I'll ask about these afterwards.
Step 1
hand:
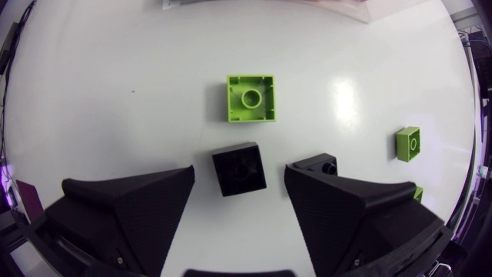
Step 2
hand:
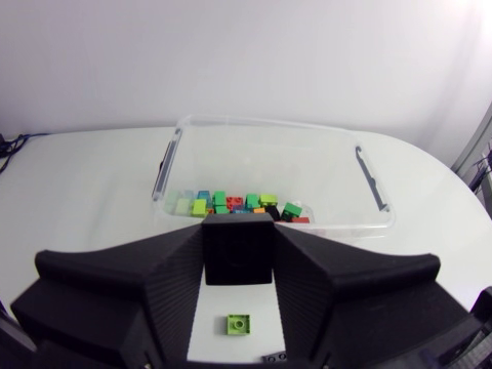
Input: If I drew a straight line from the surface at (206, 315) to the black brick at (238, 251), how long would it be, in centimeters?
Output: 26.8 cm
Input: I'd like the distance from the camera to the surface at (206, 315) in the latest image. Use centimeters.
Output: 30.5 cm
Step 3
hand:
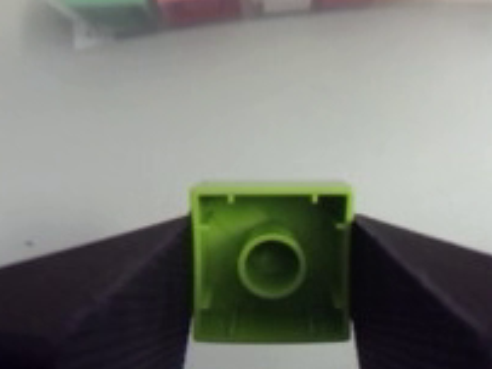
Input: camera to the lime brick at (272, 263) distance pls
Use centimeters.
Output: 11.0 cm
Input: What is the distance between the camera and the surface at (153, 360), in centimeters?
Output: 7.9 cm
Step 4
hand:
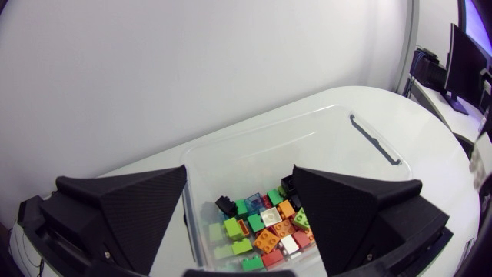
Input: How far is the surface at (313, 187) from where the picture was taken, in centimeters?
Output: 7.7 cm
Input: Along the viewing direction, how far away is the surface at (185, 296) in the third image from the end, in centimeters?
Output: 7.0 cm
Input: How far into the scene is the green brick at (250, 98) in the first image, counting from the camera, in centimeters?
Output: 12.1 cm
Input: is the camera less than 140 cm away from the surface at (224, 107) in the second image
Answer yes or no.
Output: Yes
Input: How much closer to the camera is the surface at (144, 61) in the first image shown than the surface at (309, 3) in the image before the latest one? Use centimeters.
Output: 7.2 cm
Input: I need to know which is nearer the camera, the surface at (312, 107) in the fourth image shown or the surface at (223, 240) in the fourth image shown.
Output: The surface at (223, 240) in the fourth image shown
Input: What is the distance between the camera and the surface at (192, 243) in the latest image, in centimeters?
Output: 13.5 cm
